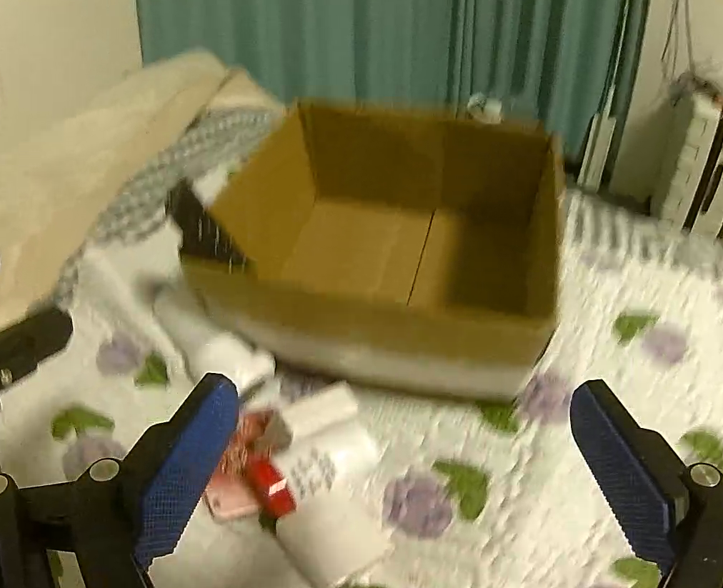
1. What's the straight distance from the surface at <271, 276> over to the white bottle at pixel <214, 341>? Answer in cm. Answer "absent" if you can't see it.
9.2cm
2. What's the as-the-crow-flies distance from the surface at <394, 472> to the white container at pixel <330, 479>? Answer in cm. Answer "absent" if you can't see it.
4.5cm
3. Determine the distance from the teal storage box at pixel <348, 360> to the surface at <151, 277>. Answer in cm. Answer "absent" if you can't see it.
absent
4. Estimate the distance between the camera and the open cardboard box at pixel <407, 234>. Answer in cm. Answer "absent" if you can't see it.
37.4cm
